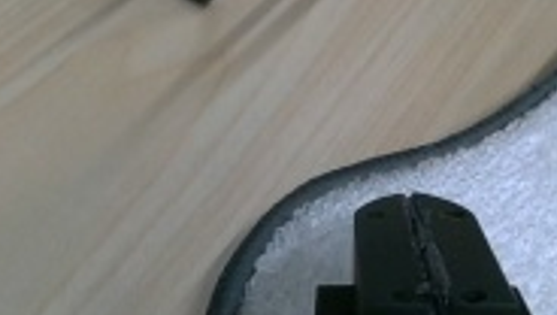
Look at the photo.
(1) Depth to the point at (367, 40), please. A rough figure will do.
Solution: It's 16 centimetres away.
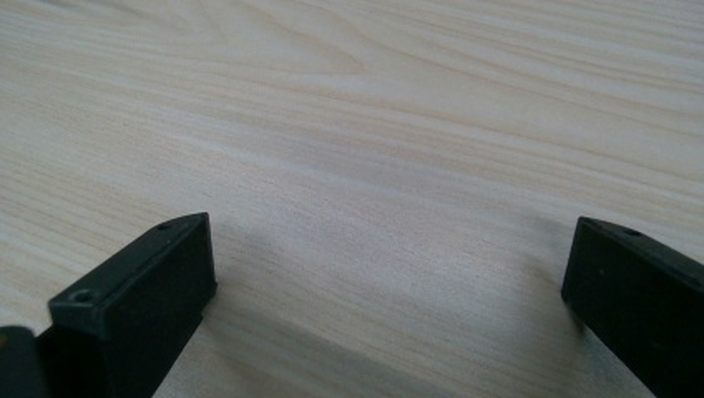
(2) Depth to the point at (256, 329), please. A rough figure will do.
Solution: It's 9 centimetres away.
